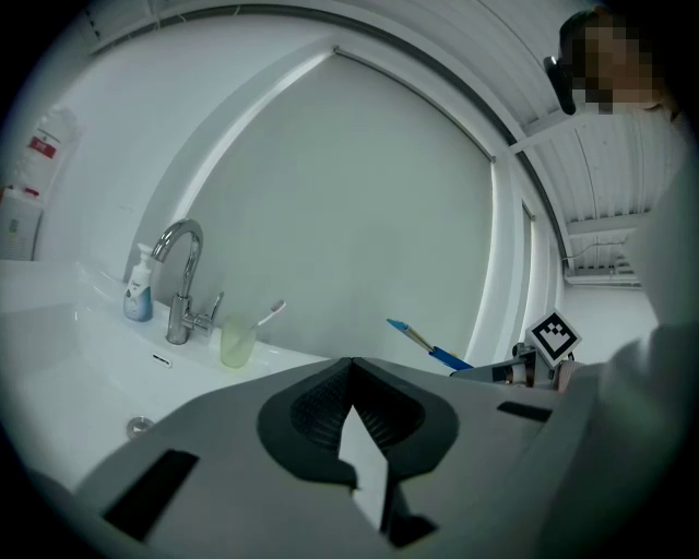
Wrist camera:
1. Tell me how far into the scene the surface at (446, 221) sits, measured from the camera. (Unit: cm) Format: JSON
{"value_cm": 75.1}
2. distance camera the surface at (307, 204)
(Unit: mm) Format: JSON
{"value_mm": 535}
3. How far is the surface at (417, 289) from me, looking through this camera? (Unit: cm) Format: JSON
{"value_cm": 68.6}
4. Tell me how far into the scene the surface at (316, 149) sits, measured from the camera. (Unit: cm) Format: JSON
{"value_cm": 54.1}
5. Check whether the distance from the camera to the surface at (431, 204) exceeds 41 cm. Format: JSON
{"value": true}
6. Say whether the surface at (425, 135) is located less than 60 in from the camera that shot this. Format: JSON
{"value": true}
